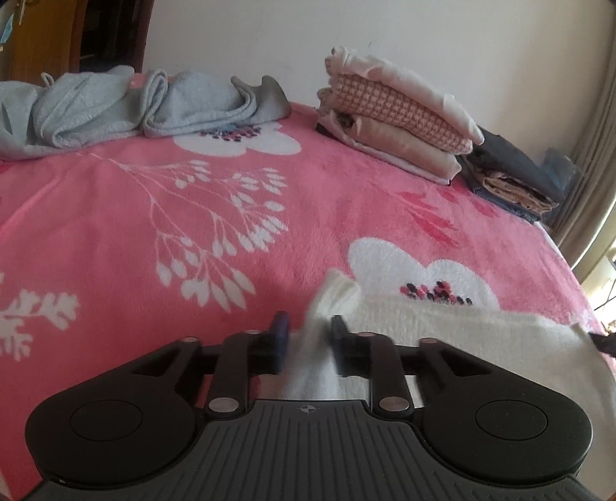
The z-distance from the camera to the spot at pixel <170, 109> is 33.0 centimetres.
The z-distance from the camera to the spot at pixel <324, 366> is 14.5 centimetres.
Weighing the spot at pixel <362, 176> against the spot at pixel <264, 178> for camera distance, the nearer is the spot at pixel <264, 178>.
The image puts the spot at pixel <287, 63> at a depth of 119.3 centimetres.
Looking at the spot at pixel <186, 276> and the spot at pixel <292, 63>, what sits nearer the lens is the spot at pixel <186, 276>.
